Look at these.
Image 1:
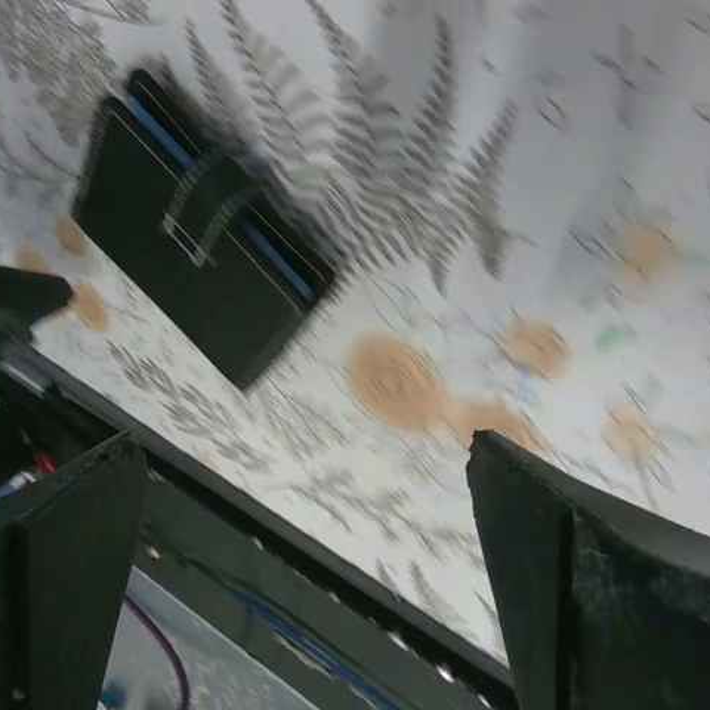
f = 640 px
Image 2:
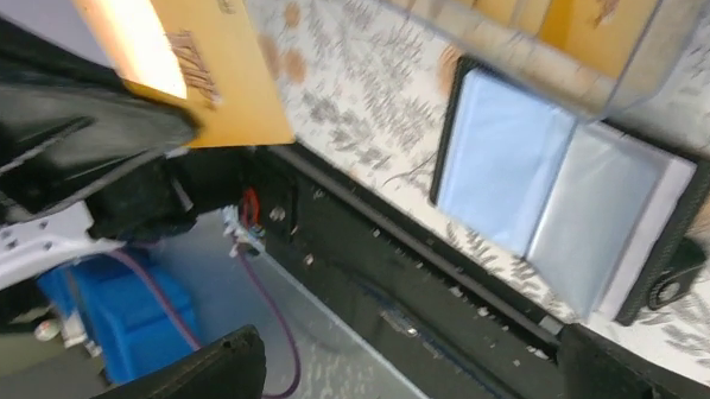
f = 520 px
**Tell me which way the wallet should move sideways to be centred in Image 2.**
left

